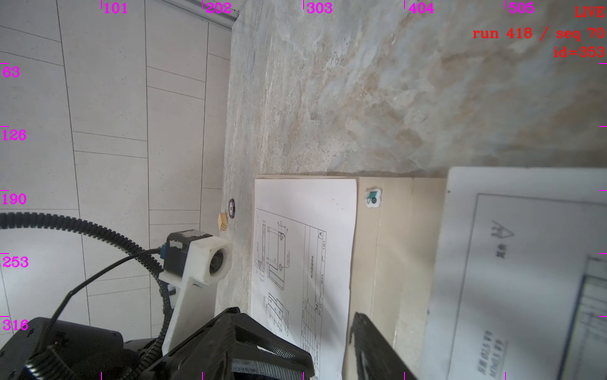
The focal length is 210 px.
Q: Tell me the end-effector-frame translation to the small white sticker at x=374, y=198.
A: right by 0.056 m, then up by 0.025 m, then forward by 0.067 m
